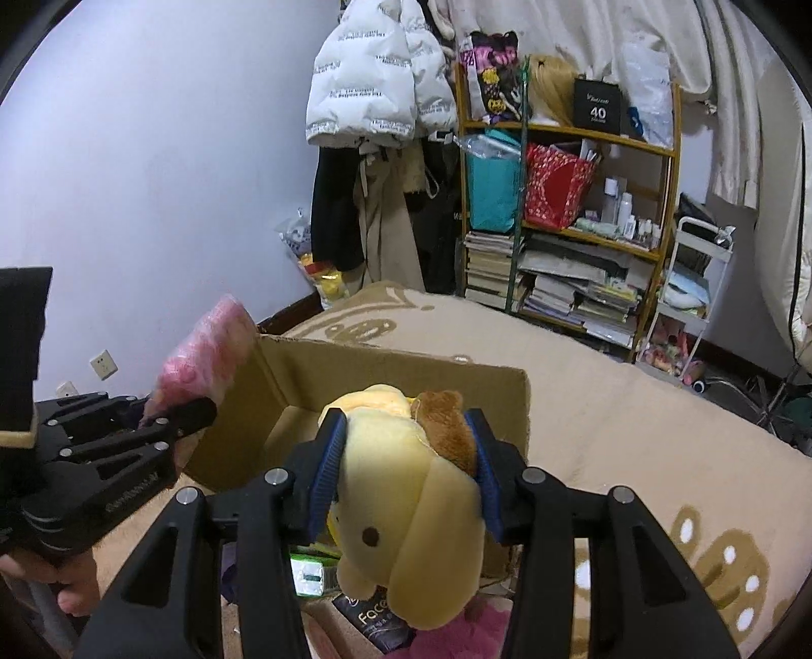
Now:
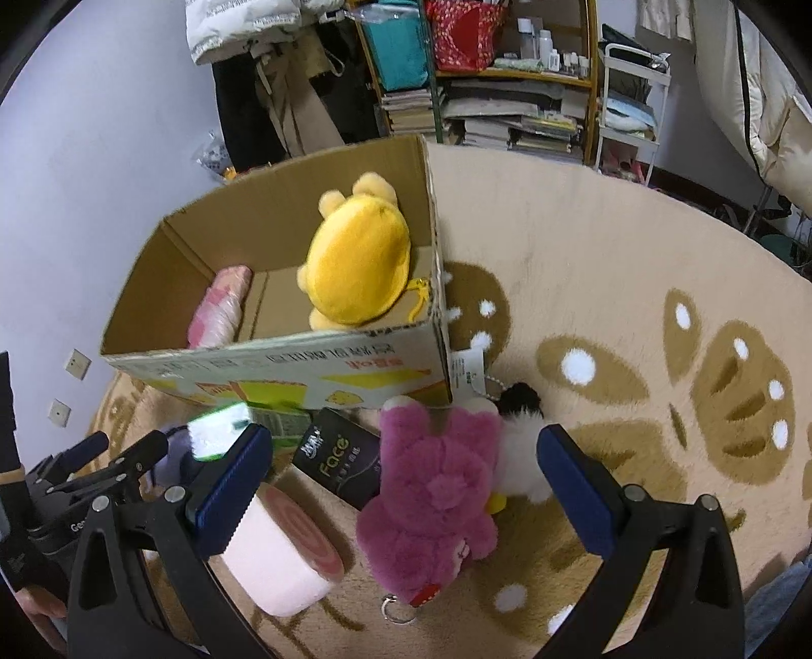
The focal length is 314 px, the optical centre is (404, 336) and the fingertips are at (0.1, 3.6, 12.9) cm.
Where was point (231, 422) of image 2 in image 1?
[301, 575]
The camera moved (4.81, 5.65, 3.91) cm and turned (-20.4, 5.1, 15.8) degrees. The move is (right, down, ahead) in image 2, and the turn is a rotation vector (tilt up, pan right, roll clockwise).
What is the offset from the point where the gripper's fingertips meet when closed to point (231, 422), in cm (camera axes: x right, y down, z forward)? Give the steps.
In image 1: (301, 575)
Lens distortion: too large to triangulate
Estimated depth ≈ 14.5 cm
Right of the camera ≈ -9.3 cm
Down from the camera ≈ 4.6 cm
From the fingertips = (right, down, depth) - fingertips = (-9.3, 4.6, 14.5) - (0.1, 3.6, 12.9) = (-9.4, 1.0, 1.6) cm
Is that point where the fingertips would close? no
